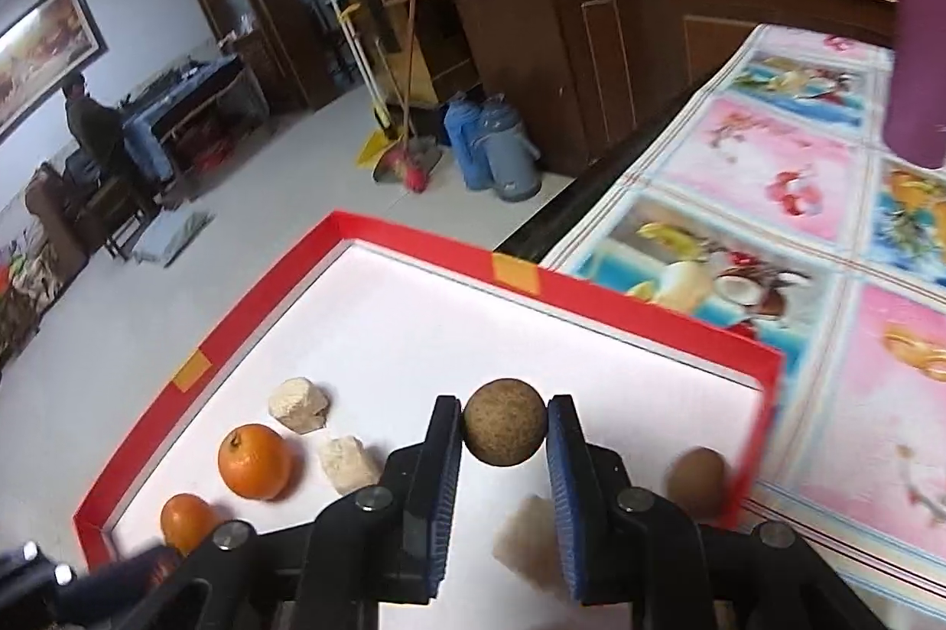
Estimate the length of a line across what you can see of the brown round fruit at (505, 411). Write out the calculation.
Real size ≈ 2.3 cm
Edges: (505, 378), (505, 466)
Apparent size = 466 - 378 = 88 px
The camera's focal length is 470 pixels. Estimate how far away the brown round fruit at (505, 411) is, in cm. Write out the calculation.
Distance from the camera = focal length × real size / apparent size = 470 × 2.3 / 88 = 12.3 cm
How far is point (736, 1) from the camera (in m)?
0.93
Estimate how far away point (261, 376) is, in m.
0.24
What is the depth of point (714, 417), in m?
0.17
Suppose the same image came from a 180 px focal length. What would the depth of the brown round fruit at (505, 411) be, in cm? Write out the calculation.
Distance from the camera = focal length × real size / apparent size = 180 × 2.3 / 88 = 4.7 cm
